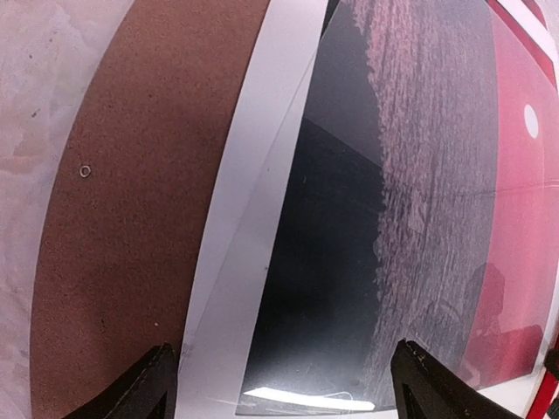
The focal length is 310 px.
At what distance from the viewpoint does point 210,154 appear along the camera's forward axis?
0.349 feet

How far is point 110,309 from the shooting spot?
3.70 inches

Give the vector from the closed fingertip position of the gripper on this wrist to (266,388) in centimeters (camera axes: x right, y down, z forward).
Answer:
(-0.7, 2.1, 1.6)

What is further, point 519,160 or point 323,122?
point 519,160

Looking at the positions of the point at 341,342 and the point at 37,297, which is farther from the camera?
the point at 341,342

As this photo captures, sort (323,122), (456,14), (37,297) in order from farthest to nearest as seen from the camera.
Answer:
(456,14)
(323,122)
(37,297)

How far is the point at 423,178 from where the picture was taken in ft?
0.45

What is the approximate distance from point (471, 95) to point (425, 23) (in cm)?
5.1

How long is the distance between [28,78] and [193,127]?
0.238ft

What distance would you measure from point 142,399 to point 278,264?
2.60 inches

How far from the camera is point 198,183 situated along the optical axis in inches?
4.14

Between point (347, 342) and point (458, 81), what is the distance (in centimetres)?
15.6

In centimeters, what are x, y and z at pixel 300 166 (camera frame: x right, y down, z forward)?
(0.7, -1.7, 11.7)

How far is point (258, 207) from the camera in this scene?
4.38 inches

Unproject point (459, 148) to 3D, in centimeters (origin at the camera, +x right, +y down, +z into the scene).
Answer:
(9.8, -3.4, 14.8)

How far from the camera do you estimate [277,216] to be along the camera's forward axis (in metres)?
0.11

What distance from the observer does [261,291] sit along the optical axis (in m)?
0.11

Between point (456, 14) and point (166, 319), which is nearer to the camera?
point (166, 319)

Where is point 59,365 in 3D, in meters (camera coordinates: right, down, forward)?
(-0.083, 0.059, 0.085)

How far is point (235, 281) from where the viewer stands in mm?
108

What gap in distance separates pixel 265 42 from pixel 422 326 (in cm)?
14.9

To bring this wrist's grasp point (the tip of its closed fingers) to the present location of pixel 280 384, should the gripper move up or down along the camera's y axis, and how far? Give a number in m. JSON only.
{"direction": "down", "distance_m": 0.020}

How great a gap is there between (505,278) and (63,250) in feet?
0.79

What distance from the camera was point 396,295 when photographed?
0.13 meters

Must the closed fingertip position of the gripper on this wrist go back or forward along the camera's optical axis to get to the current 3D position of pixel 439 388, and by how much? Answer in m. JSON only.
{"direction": "back", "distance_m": 0.032}

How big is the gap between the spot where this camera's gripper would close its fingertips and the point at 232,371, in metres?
0.03

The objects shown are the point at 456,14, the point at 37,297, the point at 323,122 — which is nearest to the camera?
the point at 37,297
